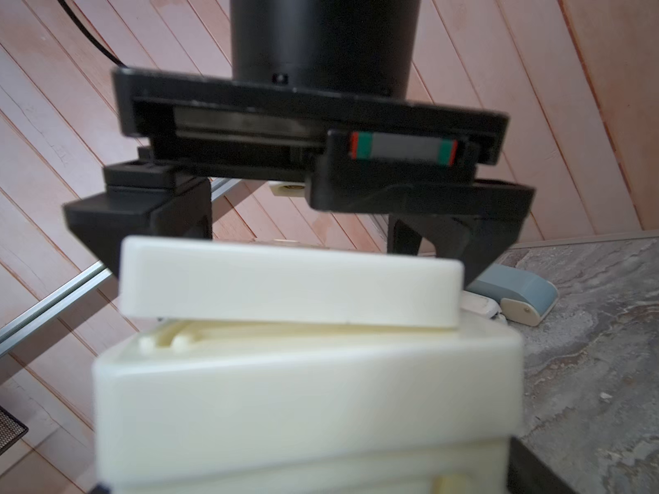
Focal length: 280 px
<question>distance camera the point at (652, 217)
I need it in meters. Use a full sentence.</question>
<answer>Measured from the camera, the point at (652, 217) is 0.364m away.</answer>
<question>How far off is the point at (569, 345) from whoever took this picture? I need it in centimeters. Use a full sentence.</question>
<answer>The point at (569, 345) sits 26.7cm from the camera.</answer>
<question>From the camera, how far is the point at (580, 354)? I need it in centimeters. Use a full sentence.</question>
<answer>The point at (580, 354) is at a depth of 25.5cm.</answer>
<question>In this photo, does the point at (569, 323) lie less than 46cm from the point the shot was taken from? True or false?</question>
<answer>true</answer>
